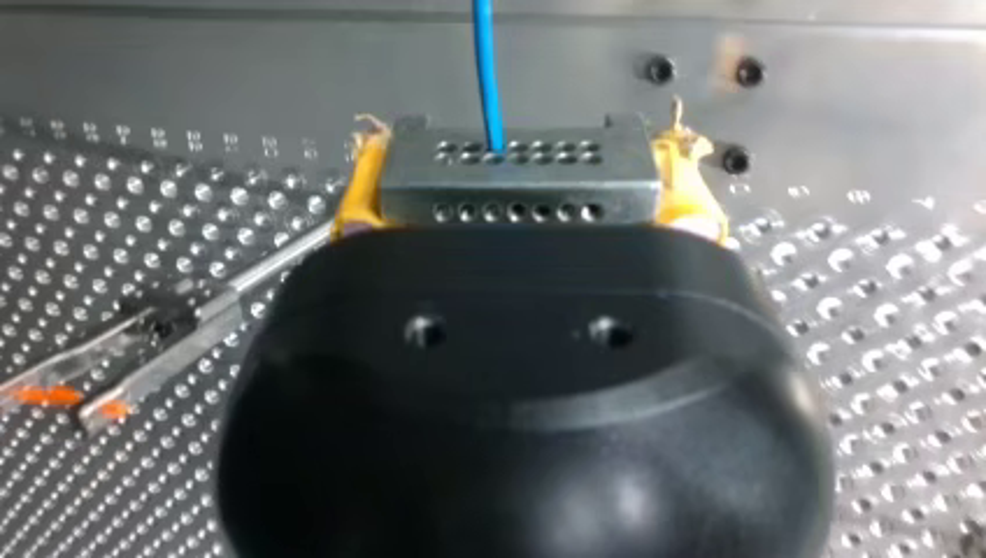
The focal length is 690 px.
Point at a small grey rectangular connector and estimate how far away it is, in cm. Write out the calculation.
Pixel: (573, 175)
Opposite edges: (384, 171), (656, 168)
Size in pixels = sqrt((656 - 384)^2 + (171 - 168)^2) = 272 px
Physical size ≈ 5.7 cm
Distance = focal length * physical size / size in pixels = 690 * 5.7 / 272 = 14.5 cm
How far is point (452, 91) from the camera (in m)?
0.277
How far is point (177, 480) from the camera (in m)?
0.434
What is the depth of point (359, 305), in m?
0.097
